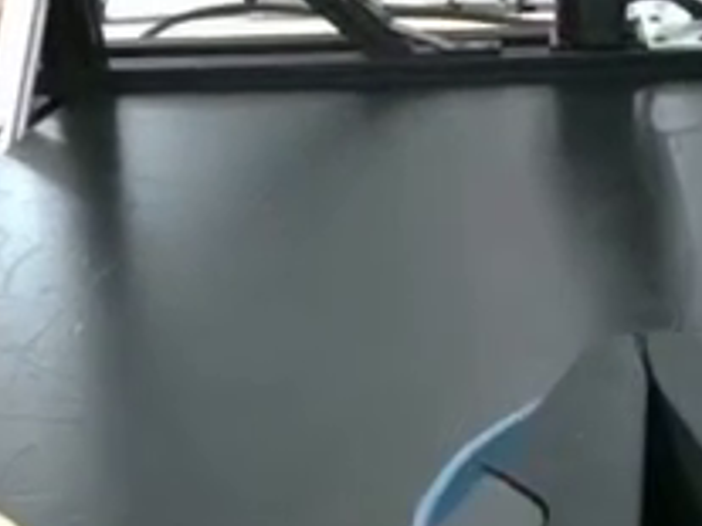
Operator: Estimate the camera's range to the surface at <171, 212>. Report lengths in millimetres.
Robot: 591 mm
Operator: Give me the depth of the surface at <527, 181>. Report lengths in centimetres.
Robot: 58.1 cm
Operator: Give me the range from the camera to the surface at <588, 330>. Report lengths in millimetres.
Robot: 438 mm
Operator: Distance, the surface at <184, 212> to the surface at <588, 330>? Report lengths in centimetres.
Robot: 24.1 cm
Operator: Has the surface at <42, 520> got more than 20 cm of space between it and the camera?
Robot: yes
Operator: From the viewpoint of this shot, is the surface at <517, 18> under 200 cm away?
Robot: yes
